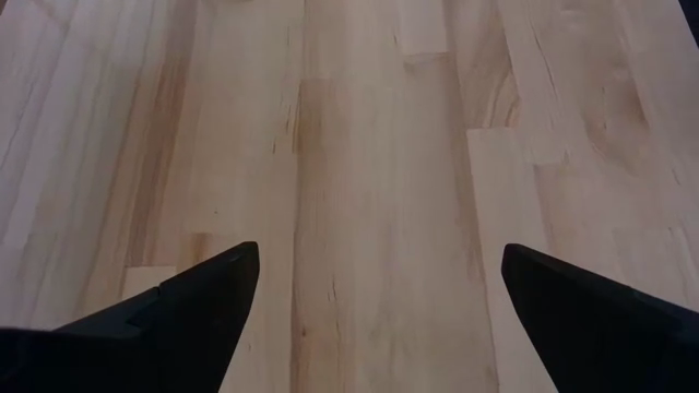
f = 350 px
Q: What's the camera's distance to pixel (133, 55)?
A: about 352 millimetres
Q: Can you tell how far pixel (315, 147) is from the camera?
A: about 298 millimetres
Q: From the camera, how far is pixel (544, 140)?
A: about 284 millimetres
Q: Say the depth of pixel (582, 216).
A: about 260 millimetres
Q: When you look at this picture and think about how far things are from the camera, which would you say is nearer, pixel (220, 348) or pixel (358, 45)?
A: pixel (220, 348)
